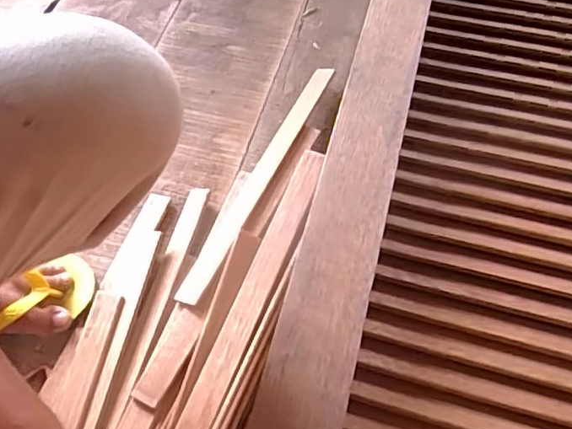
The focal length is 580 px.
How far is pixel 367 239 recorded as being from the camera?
0.466 m

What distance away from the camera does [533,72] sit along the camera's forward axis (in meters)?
0.624

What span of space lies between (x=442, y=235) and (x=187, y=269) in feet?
0.948

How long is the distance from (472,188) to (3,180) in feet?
1.328

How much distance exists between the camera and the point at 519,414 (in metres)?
0.449

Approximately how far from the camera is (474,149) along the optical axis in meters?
0.573

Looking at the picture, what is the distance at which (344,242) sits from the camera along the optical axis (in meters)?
0.463

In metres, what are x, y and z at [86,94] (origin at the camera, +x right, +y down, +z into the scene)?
(-0.108, -0.065, 0.308)

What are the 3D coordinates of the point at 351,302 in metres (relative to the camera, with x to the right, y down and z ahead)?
(0.048, 0.064, 0.437)

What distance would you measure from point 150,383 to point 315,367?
0.236 m

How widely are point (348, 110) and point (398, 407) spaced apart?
25.2cm

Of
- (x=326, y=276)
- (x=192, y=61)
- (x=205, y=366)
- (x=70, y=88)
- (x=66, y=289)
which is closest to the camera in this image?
(x=70, y=88)

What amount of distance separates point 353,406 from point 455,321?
111mm

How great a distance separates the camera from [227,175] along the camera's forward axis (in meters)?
0.751

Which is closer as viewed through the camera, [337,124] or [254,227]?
[337,124]

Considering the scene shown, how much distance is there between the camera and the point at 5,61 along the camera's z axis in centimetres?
30.2

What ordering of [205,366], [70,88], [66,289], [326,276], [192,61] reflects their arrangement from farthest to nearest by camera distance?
[192,61], [66,289], [205,366], [326,276], [70,88]

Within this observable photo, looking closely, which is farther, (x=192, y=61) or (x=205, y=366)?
(x=192, y=61)

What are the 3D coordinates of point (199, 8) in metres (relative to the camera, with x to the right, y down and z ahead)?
(-0.135, -0.324, 0.897)

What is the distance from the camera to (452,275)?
0.506 m

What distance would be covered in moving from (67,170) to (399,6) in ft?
1.373

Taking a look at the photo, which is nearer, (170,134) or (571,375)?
(170,134)

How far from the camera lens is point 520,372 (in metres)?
0.464
